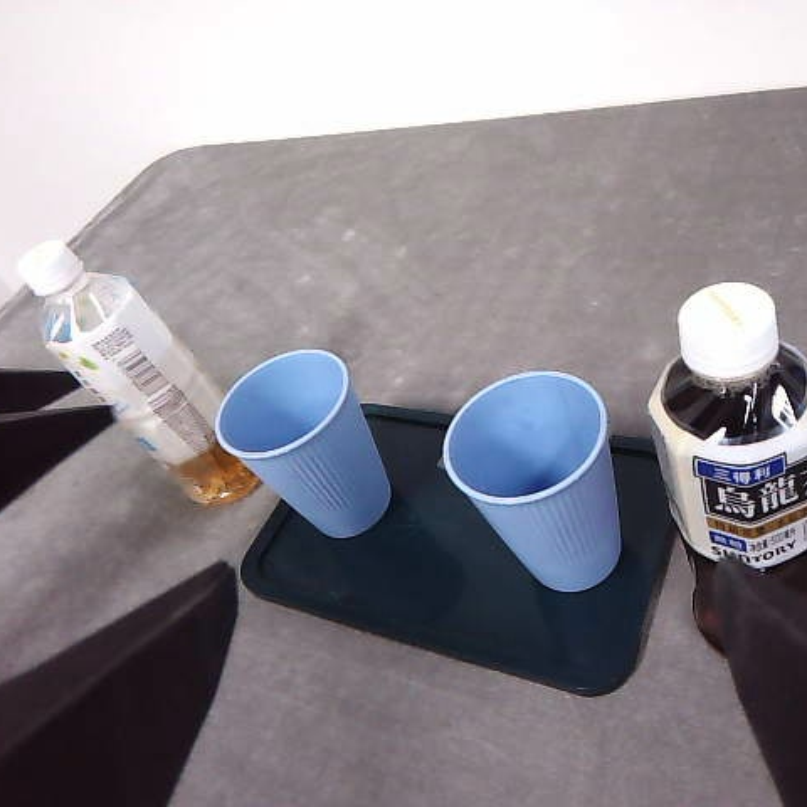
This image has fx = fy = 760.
Input: how far do the fingers have to go forward to get to the blue cup at pixel 291,421
(Unit: centimeters)
Output: 34.0 cm ahead.
Input: How far forward, along the gripper's axis, is the bottle at pixel 98,323 from the tips of the jaws? (Unit: centimeters)
Output: About 32.1 cm, forward only.
Input: how far ahead of the gripper tips is the tray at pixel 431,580 along its axis
(Unit: centimeters)
Output: 27.9 cm or so.
Input: Looking at this frame, should the TCP go left to align with the tray?
Output: yes
Input: Relative to where the hand is now, is the bottle at pixel 98,323 left or right?
Output: I'd say left.
